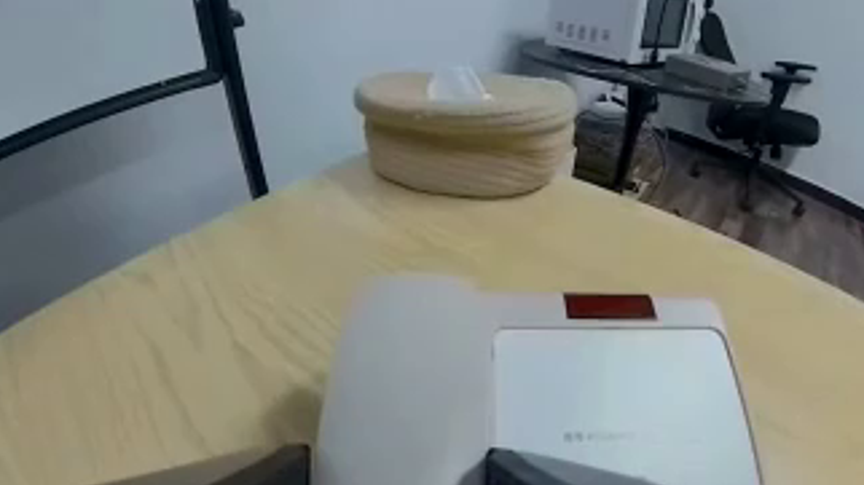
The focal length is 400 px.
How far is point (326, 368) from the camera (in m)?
0.228
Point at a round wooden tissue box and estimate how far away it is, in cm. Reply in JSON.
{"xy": [468, 132], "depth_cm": 32.0}
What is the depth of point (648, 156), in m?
1.798
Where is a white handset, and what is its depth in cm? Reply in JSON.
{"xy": [411, 395], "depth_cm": 10.7}
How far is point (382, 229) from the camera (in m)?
0.332
